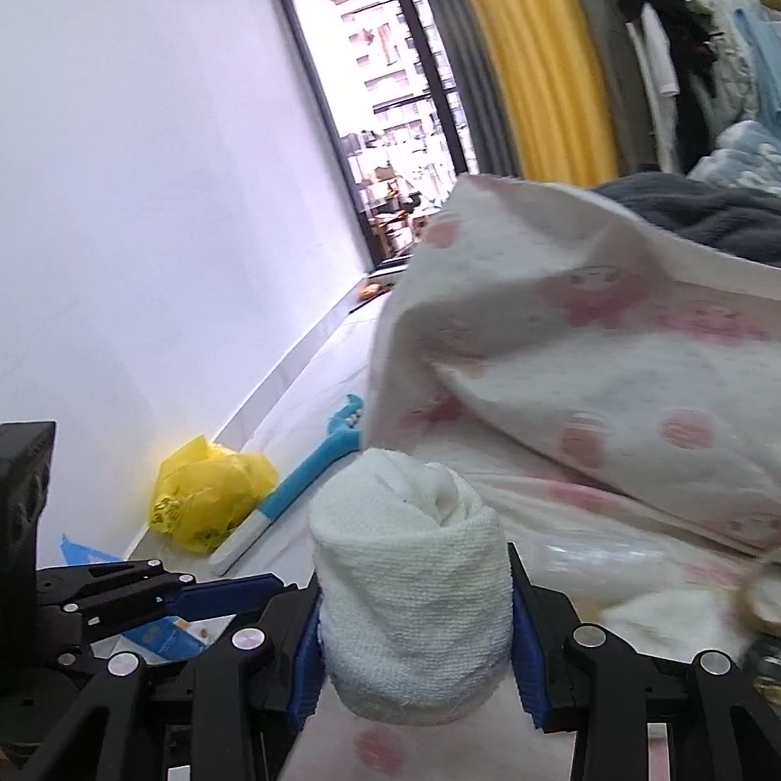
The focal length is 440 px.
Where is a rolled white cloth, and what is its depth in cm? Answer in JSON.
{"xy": [413, 588], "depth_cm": 7.8}
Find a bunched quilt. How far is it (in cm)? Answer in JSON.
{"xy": [668, 361], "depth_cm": 21.2}
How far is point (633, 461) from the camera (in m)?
0.215
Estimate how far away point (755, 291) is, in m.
0.175
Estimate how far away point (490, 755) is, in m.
0.145
